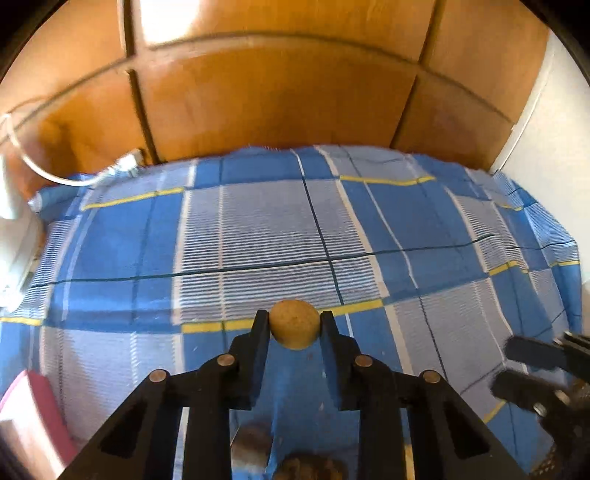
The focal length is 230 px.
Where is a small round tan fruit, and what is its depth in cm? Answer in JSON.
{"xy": [294, 324], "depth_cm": 10.1}
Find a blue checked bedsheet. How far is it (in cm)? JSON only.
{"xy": [295, 229], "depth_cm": 21.3}
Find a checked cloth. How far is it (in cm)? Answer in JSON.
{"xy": [258, 236], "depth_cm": 20.5}
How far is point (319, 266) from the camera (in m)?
0.195
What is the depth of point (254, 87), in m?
0.221
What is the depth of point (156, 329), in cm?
14.8
